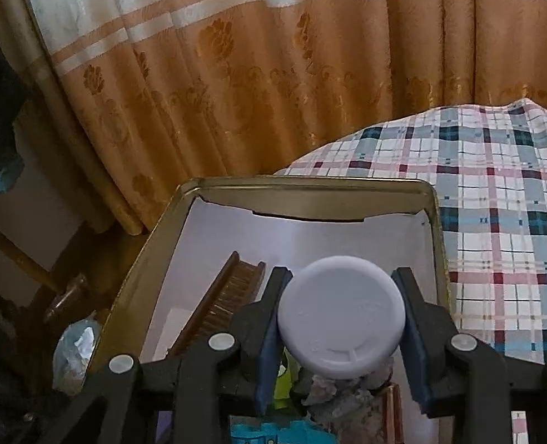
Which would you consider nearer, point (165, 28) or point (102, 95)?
point (165, 28)

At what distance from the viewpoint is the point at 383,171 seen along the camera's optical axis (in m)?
0.294

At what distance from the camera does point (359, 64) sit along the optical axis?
507 mm

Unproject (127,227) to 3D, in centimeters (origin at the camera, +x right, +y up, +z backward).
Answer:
(-54.2, -3.1, -118.5)

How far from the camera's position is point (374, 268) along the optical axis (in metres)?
0.095

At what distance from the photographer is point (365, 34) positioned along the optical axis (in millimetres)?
450

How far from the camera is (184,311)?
20.8 cm

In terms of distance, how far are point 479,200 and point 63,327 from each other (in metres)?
1.037

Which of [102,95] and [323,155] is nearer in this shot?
[323,155]

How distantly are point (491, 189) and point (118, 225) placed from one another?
1.353 metres

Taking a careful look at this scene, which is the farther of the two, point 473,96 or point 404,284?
point 473,96

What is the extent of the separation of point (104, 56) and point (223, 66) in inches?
13.86

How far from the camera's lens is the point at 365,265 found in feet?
0.313

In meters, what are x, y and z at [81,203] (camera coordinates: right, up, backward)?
(-0.769, 0.051, -1.204)

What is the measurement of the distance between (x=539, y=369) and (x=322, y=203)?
0.683ft

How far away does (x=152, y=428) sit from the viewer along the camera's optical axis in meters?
0.074

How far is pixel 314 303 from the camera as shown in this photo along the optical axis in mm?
95

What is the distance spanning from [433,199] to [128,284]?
20.9 centimetres

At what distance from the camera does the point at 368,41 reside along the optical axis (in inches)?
17.98

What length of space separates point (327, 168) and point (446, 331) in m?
0.250

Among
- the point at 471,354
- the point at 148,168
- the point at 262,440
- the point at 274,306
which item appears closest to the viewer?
the point at 471,354

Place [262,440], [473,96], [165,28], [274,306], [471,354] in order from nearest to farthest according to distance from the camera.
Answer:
1. [471,354]
2. [274,306]
3. [262,440]
4. [473,96]
5. [165,28]

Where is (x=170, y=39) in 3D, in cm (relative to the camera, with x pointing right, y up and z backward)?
(-22.5, 35.8, -60.1)
